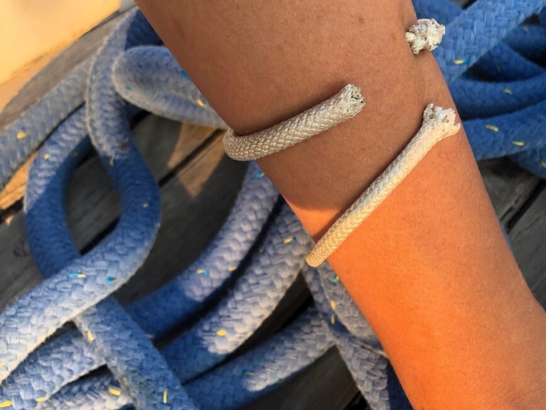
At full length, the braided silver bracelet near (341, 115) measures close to 76 mm.
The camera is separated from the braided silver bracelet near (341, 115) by 309 mm.
